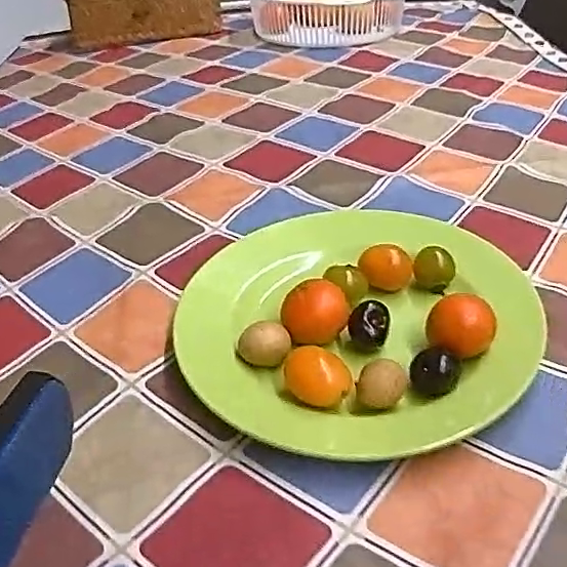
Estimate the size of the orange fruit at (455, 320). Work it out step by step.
Real size ≈ 3.8 cm
Opposite edges: (432, 308), (492, 339)
Apparent size = √((492 − 432)² + (339 − 308)²) = 68 px
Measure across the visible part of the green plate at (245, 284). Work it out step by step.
Real size ≈ 21.5 cm
Opposite edges: (173, 342), (544, 329)
Apparent size = √((544 − 173)² + (342 − 329)²) = 371 px
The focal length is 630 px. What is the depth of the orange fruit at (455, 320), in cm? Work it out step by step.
Distance = focal length × real size ÷ apparent size = 630 × 3.8 ÷ 68 = 35.2 cm
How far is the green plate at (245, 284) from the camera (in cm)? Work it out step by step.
Distance = focal length × real size ÷ apparent size = 630 × 21.5 ÷ 371 = 36.5 cm
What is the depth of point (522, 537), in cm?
25.1
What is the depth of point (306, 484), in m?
0.286
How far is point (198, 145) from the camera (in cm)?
62.8
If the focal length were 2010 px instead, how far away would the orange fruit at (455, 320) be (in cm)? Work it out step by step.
Distance = focal length × real size ÷ apparent size = 2010 × 3.8 ÷ 68 = 112.3 cm
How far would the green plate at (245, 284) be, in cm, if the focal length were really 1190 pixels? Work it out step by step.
Distance = focal length × real size ÷ apparent size = 1190 × 21.5 ÷ 371 = 69.0 cm
